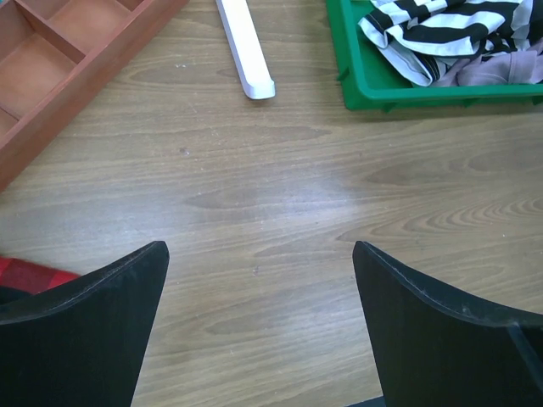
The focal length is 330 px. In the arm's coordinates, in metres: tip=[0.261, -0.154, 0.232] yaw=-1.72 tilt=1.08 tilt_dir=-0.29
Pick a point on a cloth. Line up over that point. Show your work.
Cloth: pixel (521, 67)
Where the gripper would land: (219, 261)
Gap right in the image: about 0.342 m
Gap up in the image: about 0.224 m
Image right, in the arm's axes = (cos(yaw), sin(yaw)) = (cos(-1.72), sin(-1.72)) = (-0.149, -0.989)
Image up, in the arm's axes = (-sin(yaw), cos(yaw)) = (0.989, -0.149)
Move = gap right * image right + gap up * image up = 0.342 * (-0.149, -0.989) + 0.224 * (0.989, -0.149) = (0.171, -0.372) m
New position = tip + move = (0.261, -0.154) + (0.171, -0.372) = (0.432, -0.526) m
Length of the move = sqrt(0.171^2 + (-0.372)^2) = 0.409 m
Lined up before the move (within 0.02 m)? 0.409 >= 0.02, so no
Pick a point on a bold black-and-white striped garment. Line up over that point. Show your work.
Bold black-and-white striped garment: pixel (421, 36)
Where the gripper would land: (219, 261)
Gap right in the image: about 0.224 m
Gap up in the image: about 0.260 m
Image right, in the arm's axes = (cos(yaw), sin(yaw)) = (cos(-1.72), sin(-1.72)) = (-0.149, -0.989)
Image up, in the arm's axes = (-sin(yaw), cos(yaw)) = (0.989, -0.149)
Move = gap right * image right + gap up * image up = 0.224 * (-0.149, -0.989) + 0.260 * (0.989, -0.149) = (0.224, -0.260) m
New position = tip + move = (0.261, -0.154) + (0.224, -0.260) = (0.485, -0.414) m
Length of the move = sqrt(0.224^2 + (-0.260)^2) = 0.343 m
Lined up before the move (within 0.02 m)? 0.343 >= 0.02, so no
